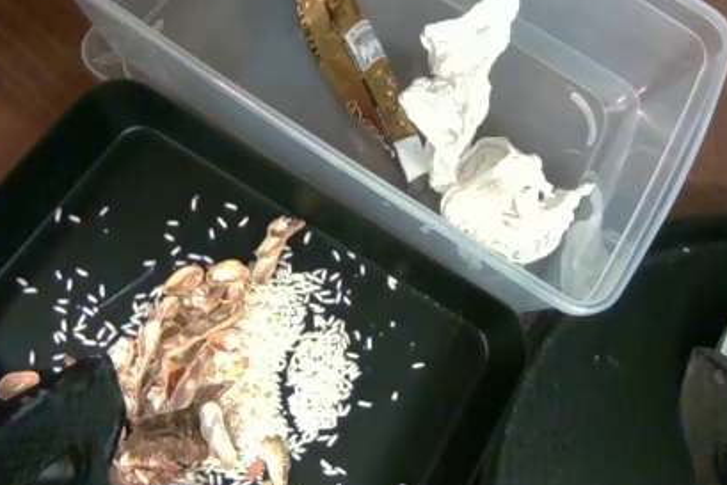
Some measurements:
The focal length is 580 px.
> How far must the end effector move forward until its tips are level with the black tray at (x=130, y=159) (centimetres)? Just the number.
23
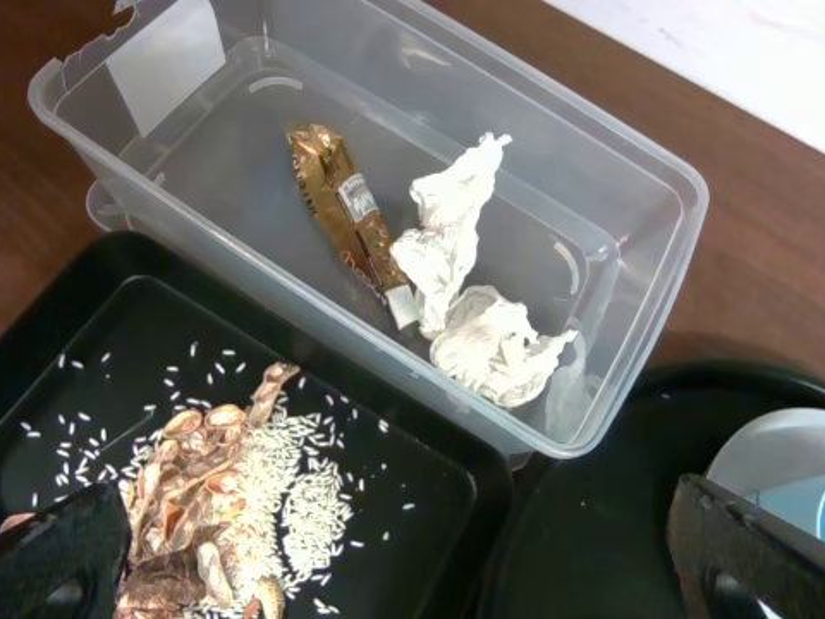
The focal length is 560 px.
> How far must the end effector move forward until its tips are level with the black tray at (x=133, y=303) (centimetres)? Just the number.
23
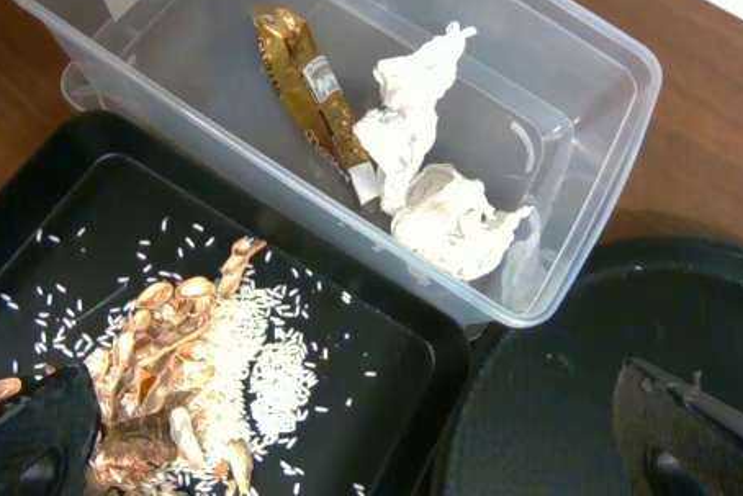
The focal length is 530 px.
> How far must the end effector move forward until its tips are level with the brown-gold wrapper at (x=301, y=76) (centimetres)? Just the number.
29
